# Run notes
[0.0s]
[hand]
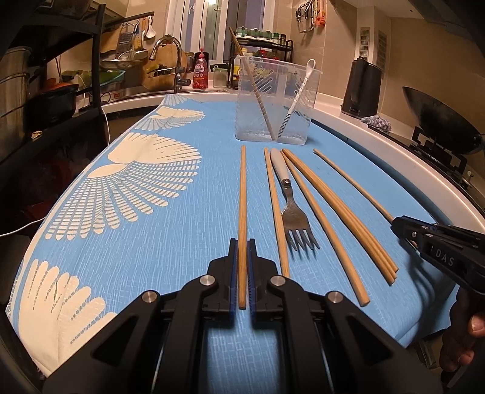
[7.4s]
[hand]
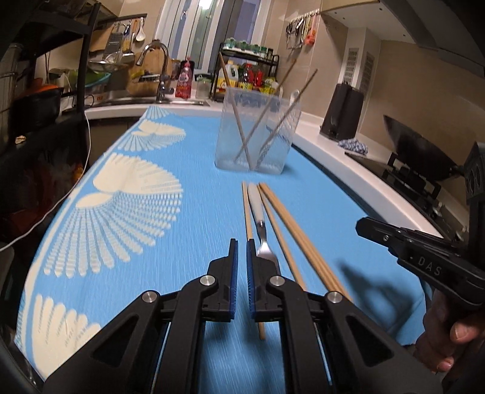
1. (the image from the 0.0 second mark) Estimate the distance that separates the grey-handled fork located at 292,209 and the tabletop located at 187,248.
about 0.098 metres
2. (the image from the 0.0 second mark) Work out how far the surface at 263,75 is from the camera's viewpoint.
about 0.269 metres
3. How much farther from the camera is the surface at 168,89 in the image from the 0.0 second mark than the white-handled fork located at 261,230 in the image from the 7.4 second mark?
0.783 metres
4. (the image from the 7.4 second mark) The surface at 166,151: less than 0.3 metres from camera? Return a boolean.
false
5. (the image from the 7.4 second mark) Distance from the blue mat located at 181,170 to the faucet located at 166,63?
about 0.959 metres
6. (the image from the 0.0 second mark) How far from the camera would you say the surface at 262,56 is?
about 0.914 metres
